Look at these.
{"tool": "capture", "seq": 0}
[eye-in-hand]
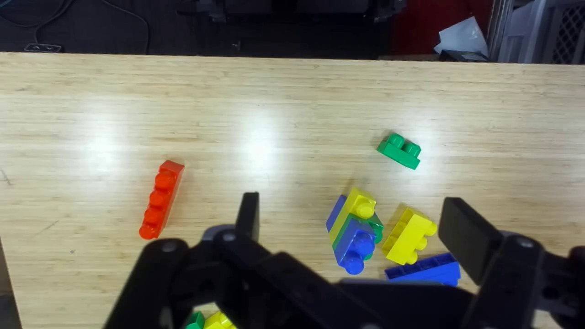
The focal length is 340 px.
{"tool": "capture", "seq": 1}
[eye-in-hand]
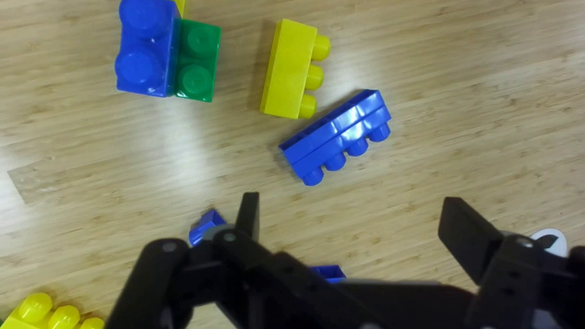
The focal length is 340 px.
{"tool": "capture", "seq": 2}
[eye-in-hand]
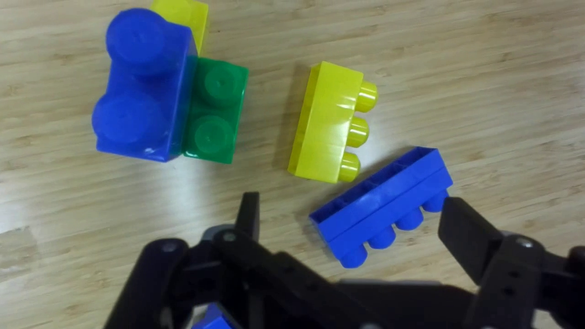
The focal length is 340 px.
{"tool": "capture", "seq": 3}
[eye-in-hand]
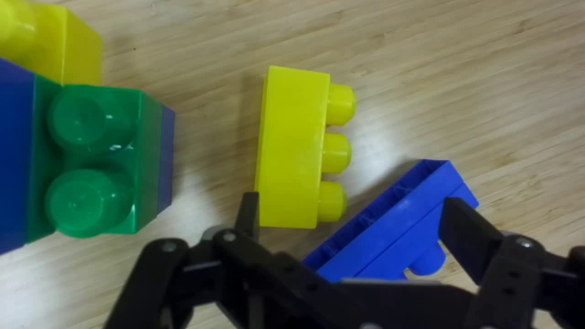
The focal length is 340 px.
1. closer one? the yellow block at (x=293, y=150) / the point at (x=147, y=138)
The point at (x=147, y=138)
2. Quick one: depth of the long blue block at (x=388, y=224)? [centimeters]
19.8 centimetres
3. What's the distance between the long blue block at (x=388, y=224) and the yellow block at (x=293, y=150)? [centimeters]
7.1 centimetres
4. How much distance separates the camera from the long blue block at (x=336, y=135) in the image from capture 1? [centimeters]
36.1 centimetres
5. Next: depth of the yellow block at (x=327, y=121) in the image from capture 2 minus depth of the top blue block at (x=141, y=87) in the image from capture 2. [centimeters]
11.1 centimetres
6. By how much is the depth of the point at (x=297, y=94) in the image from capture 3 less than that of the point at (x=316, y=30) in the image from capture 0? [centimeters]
133.5 centimetres
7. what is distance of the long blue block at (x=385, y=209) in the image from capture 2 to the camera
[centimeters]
28.1 centimetres
